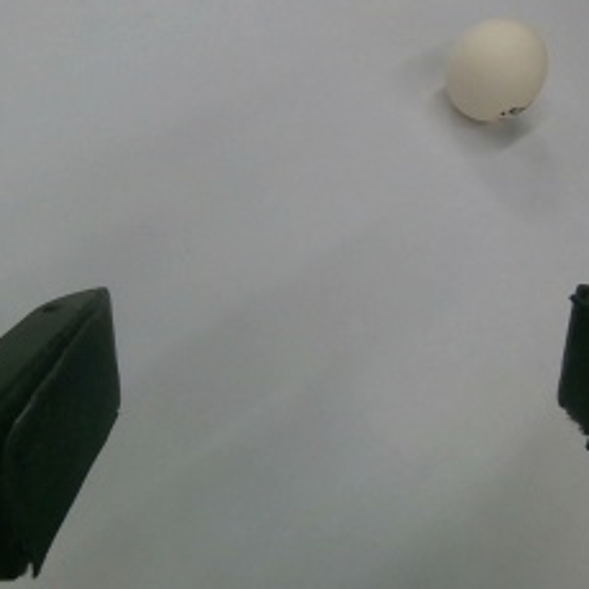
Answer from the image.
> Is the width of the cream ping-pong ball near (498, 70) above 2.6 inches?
no
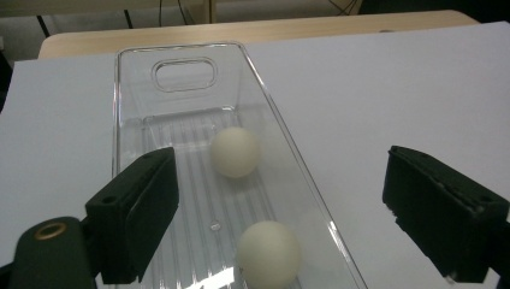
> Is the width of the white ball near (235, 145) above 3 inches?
no
